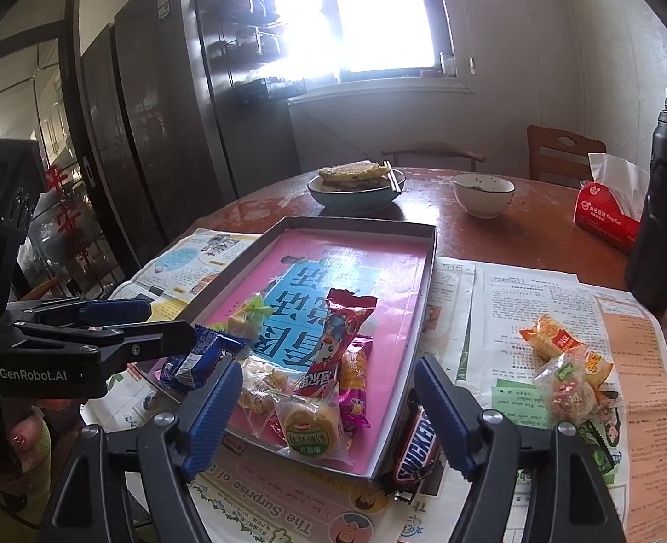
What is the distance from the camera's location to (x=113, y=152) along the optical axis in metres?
1.037

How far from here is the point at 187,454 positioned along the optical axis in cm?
6.0

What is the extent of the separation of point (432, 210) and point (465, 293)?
24.4cm

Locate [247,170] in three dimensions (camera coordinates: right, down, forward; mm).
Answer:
(-344, -410, 1056)

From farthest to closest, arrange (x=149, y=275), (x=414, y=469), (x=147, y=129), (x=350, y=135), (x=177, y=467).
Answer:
(x=350, y=135) > (x=147, y=129) > (x=149, y=275) > (x=414, y=469) > (x=177, y=467)

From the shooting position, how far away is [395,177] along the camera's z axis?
0.505 meters

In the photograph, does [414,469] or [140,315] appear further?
[140,315]

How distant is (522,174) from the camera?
108.8 centimetres

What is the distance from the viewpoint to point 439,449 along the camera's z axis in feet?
0.480

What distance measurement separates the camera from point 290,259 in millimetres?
375

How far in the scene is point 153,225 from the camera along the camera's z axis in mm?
1183

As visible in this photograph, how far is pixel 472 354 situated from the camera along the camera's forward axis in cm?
21.9

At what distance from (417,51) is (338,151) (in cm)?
69.1

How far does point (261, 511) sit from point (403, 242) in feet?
1.096

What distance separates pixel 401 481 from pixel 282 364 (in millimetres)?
139

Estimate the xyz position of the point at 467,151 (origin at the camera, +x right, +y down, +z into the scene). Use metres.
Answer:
(0.605, -0.550, 1.095)

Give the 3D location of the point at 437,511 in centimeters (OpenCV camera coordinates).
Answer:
(6.6, 14.8, 11.9)

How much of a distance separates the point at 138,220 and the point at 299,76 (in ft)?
3.601

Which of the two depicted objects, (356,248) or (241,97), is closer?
(356,248)

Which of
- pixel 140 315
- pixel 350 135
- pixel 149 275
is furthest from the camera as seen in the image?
pixel 350 135

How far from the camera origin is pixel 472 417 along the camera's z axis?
72mm

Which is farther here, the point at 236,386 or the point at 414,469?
the point at 414,469

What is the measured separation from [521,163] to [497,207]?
1.011 meters
